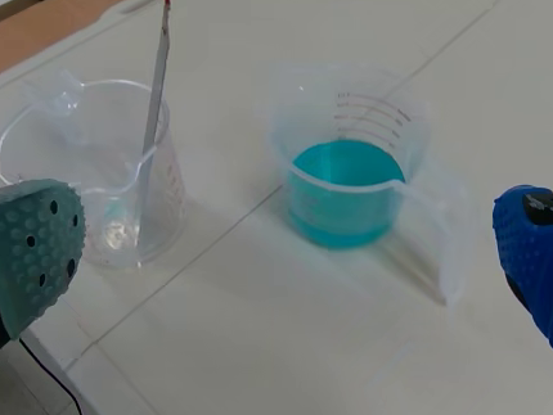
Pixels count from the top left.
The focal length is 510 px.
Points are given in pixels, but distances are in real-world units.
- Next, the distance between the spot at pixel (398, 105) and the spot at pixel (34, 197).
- Approximately 10.1 inches
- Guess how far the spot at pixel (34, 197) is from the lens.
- Approximately 4.0 inches
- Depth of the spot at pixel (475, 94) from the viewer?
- Approximately 16.0 inches
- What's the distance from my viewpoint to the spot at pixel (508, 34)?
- Approximately 17.5 inches
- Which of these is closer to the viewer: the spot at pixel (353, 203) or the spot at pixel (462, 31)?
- The spot at pixel (353, 203)
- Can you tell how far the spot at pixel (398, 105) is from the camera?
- Approximately 12.5 inches
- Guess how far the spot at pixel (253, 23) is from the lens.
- Approximately 18.8 inches
